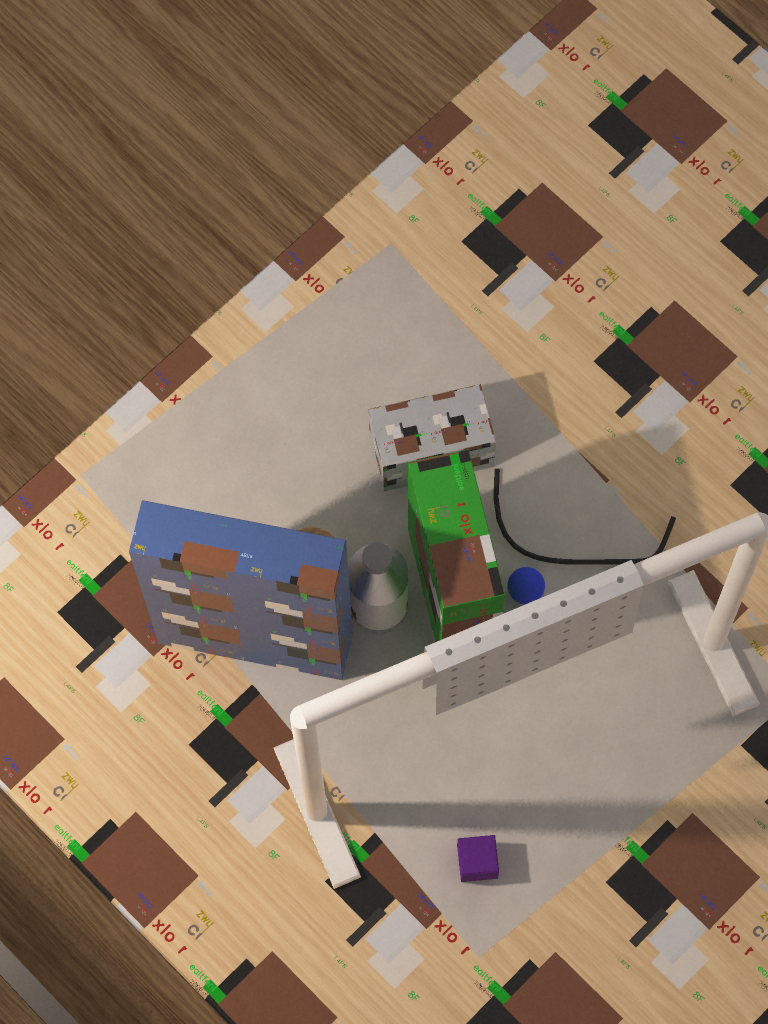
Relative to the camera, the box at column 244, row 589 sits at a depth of two hundred fifty-two centimetres.
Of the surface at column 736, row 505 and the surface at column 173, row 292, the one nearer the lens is the surface at column 736, row 505.
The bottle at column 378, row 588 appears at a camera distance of two hundred sixty-five centimetres.
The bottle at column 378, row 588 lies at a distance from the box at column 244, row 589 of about nineteen centimetres.
